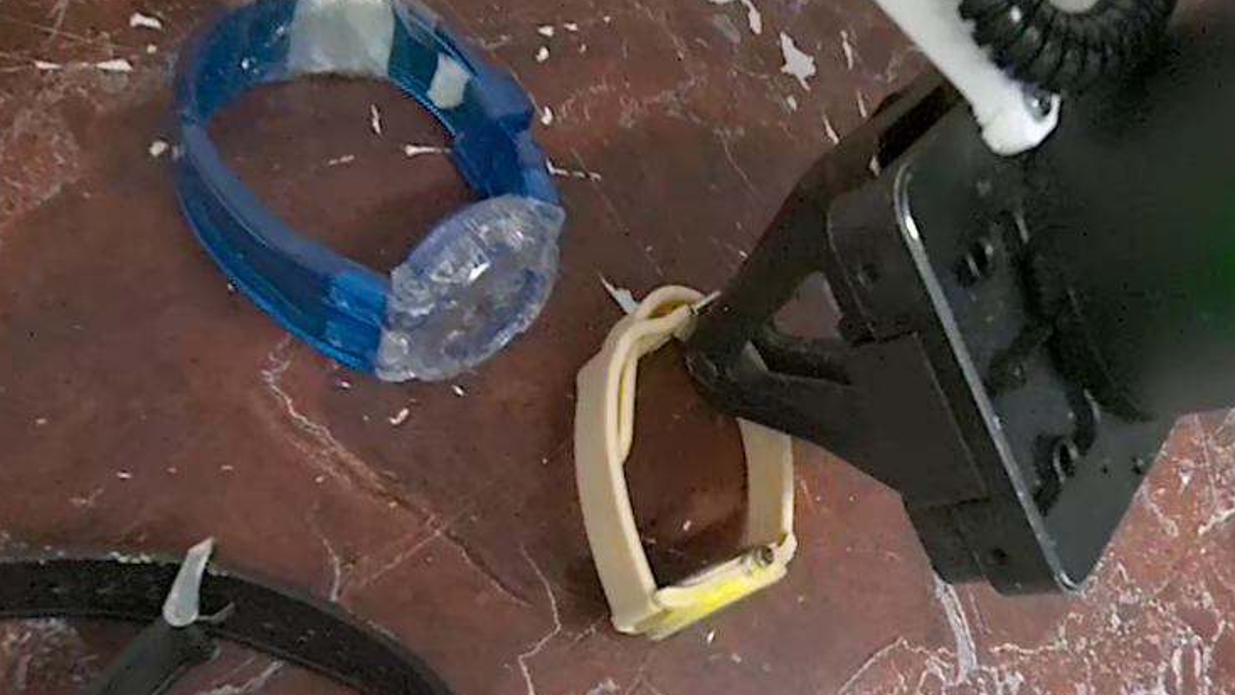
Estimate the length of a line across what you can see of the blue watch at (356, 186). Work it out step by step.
True size ~ 6.8 cm
Endpoints: (257, 304), (473, 48)
Size in pixels = sqrt((473 - 257)**2 + (304 - 48)**2) = 335 px
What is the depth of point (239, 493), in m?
0.215
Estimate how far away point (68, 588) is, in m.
0.191
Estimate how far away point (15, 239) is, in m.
0.208
